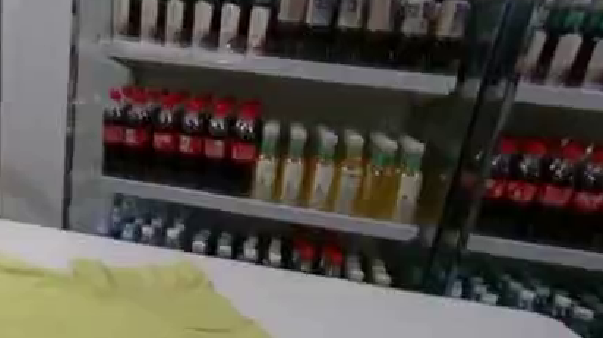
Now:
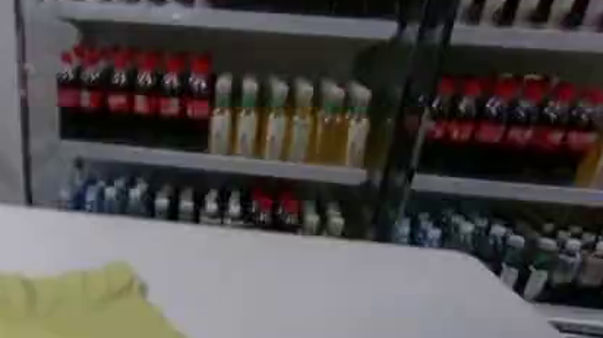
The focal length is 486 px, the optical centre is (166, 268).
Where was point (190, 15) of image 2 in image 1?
[241, 60]
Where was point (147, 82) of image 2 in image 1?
[193, 124]
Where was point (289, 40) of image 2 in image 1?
[339, 92]
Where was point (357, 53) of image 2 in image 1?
[412, 107]
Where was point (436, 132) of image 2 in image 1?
[495, 192]
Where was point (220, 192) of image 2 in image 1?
[260, 239]
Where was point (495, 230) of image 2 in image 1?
[558, 300]
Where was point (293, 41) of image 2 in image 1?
[344, 94]
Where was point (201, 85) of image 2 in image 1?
[248, 130]
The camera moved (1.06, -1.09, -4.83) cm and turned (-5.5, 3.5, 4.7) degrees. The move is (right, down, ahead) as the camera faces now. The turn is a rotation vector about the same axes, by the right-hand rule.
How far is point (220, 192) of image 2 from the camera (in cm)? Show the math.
Match in image 1: (260, 239)
Lens distortion: small
Without the rotation = (260, 239) rotated by (5.5, -3.5, -4.7) degrees = (226, 186)
Shift in x = 226 - 220 = 6 px, too small to triangulate
Depth by eye ~ 152.2 cm
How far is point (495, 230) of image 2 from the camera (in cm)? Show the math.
Match in image 1: (558, 300)
Lens distortion: too large to triangulate
Depth by eye ~ 133.5 cm
